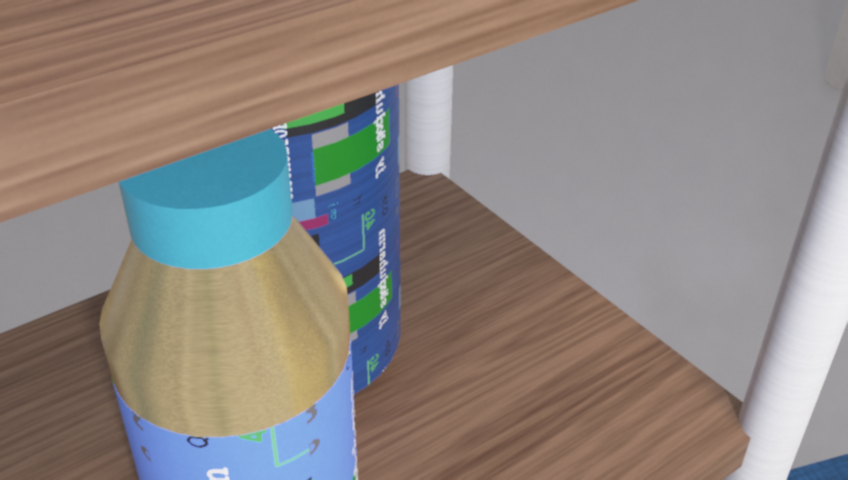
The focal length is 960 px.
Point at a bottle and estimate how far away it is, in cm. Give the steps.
Location: (229, 325)
Edges: (101, 315), (347, 302)
Size in pixels = sqrt((347 - 101)**2 + (315 - 302)**2) = 246 px
Actual size ~ 4.7 cm
Depth = focal length * actual size / size in pixels = 960 * 4.7 / 246 = 18.3 cm
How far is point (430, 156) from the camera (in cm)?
36.5
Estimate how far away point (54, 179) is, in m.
0.098
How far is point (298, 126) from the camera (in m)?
0.212
